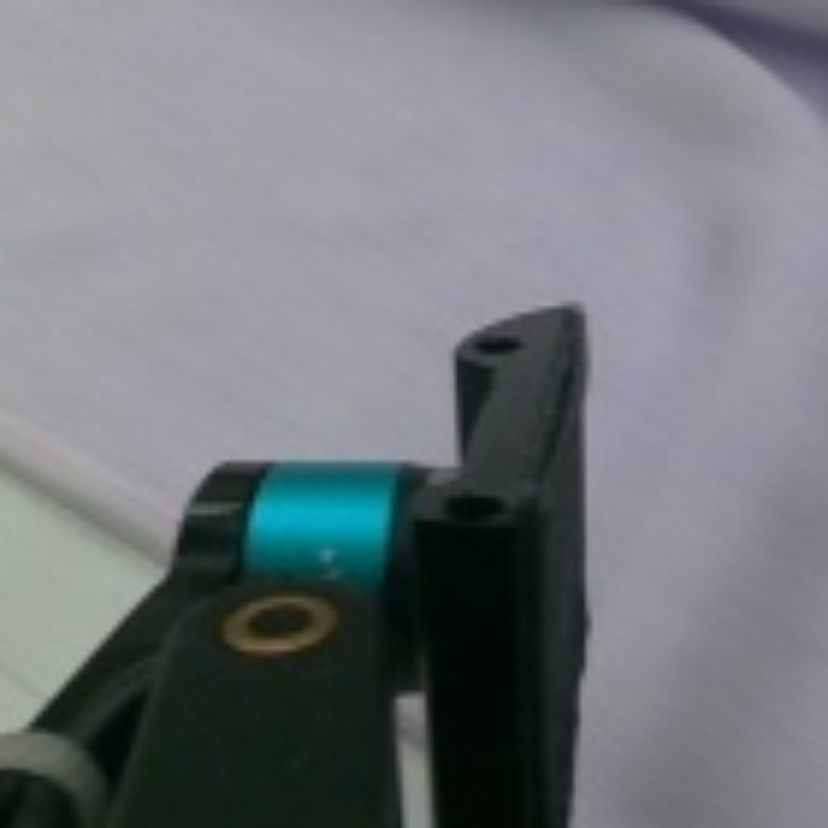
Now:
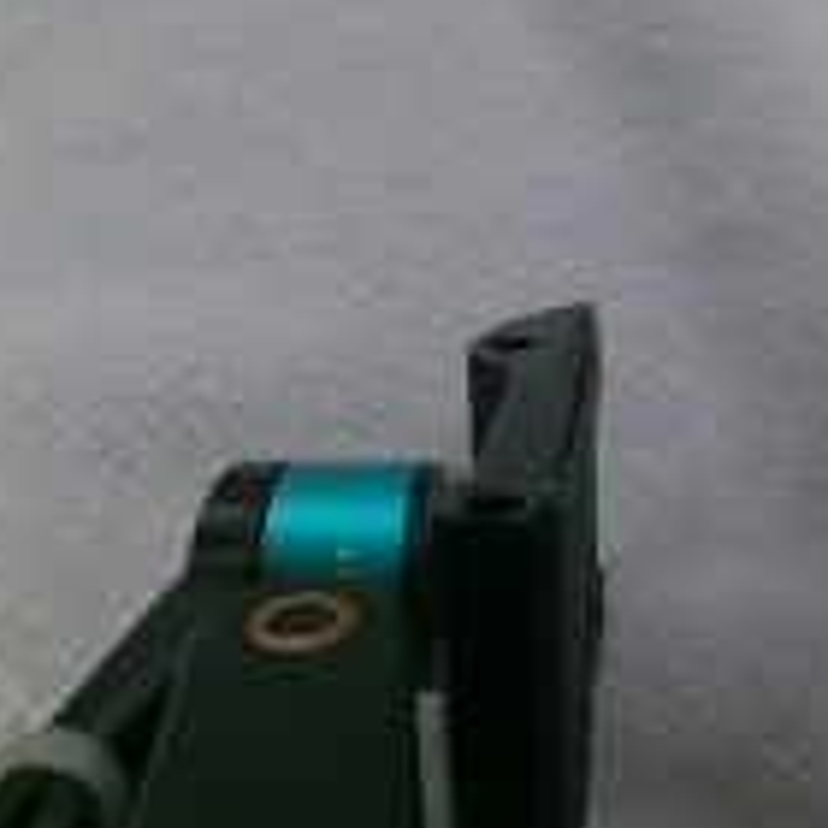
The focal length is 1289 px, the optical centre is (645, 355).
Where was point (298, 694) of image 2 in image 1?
on the gripper
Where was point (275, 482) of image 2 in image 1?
on the gripper
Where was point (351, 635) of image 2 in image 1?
on the gripper
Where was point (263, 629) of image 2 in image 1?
on the gripper
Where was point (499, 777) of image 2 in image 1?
on the gripper
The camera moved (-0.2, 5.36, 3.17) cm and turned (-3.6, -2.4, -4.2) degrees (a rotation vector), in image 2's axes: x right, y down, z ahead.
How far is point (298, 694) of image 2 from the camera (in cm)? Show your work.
Match in image 1: it moves with the camera, so can't triangulate
Depth by eye ≈ 6.4 cm
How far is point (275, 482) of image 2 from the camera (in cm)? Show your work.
Match in image 1: it moves with the camera, so can't triangulate
Depth by eye ≈ 8.2 cm
